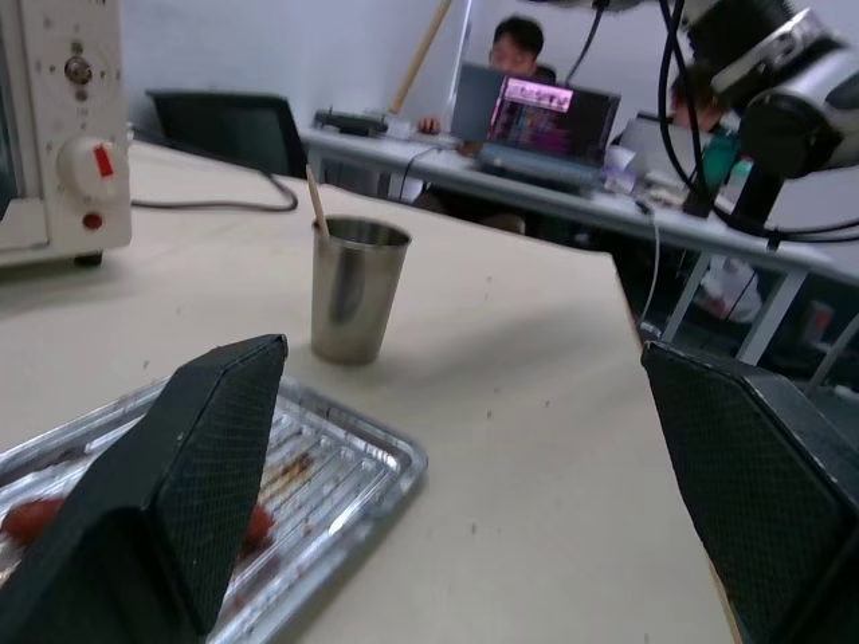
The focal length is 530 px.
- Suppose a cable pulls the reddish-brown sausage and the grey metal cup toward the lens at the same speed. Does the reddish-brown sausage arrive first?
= yes
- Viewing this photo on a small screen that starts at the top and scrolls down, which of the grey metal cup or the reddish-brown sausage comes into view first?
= the grey metal cup
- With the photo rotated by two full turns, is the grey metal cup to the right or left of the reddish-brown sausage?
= right
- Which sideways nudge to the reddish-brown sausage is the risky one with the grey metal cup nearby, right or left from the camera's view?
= right
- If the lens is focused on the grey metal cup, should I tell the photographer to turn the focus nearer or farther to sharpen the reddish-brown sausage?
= nearer
